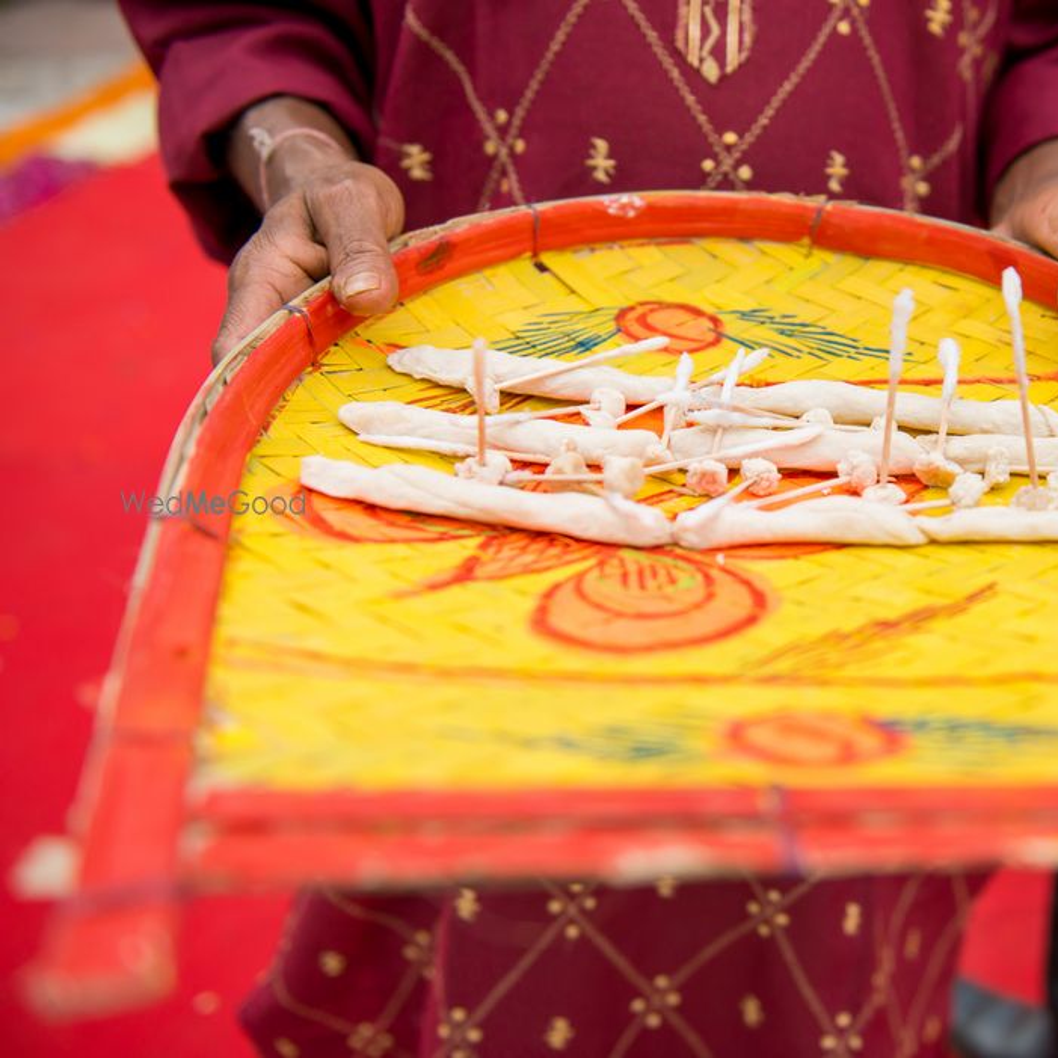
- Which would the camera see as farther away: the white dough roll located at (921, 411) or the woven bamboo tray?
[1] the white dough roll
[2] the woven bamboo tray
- 1
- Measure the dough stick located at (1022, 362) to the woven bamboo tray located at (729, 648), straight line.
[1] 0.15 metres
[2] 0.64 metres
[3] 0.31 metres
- 1
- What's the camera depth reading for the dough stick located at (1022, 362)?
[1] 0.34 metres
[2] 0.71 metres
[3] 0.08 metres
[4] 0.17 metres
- 2
